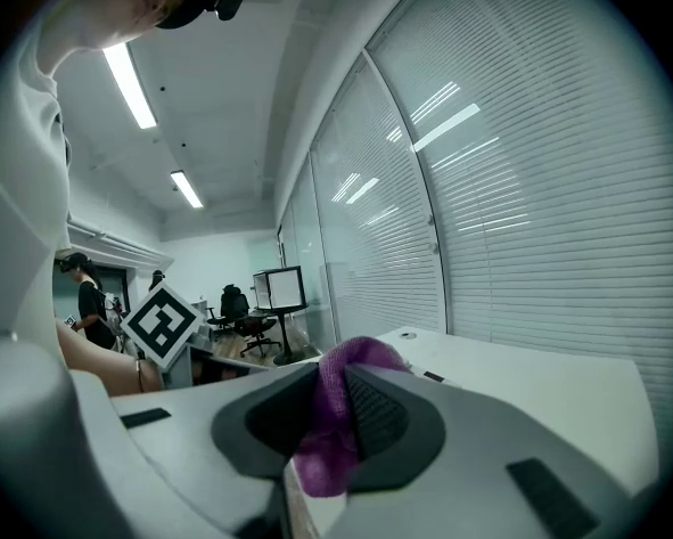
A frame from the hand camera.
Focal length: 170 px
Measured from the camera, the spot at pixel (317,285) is 1.882 metres away.
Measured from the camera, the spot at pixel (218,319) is 3.282 metres away.
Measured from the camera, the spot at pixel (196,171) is 2.570 metres away.
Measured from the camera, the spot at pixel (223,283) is 3.830 metres away.
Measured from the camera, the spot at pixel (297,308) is 1.802 metres away.
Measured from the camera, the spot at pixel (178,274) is 3.359 metres away.
